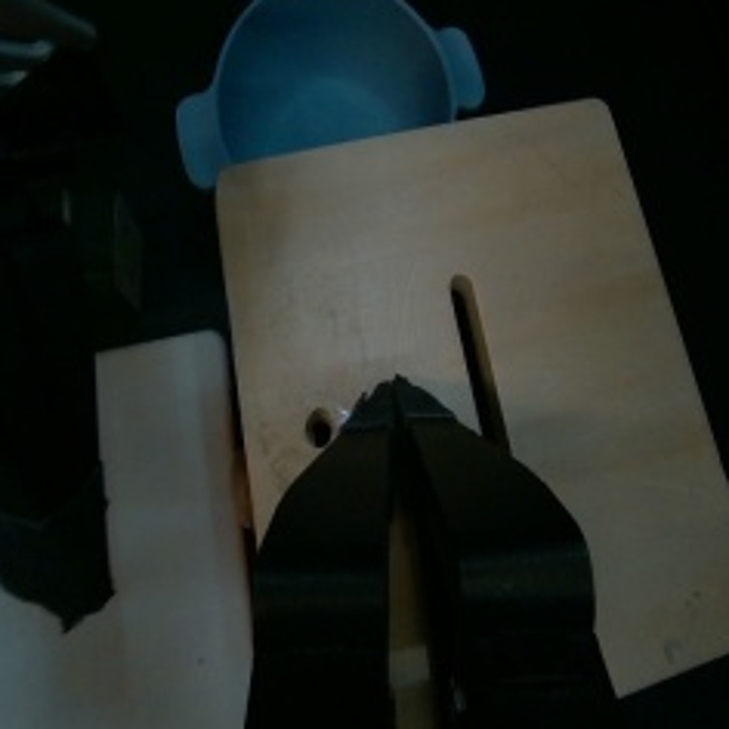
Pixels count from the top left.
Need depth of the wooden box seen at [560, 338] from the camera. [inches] I'd estimate 5.9 inches.
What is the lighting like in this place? Dim and dark
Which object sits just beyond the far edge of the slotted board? A blue bowl with two handles
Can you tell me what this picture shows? A black gripper reaches over a pale wooden board with a slot and a round hole, with a blue bowl behind it and another pale piece to the left, all in dim light.
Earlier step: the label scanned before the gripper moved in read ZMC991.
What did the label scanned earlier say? ZMC991
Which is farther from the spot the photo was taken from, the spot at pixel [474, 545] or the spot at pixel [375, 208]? The spot at pixel [375, 208] is further.
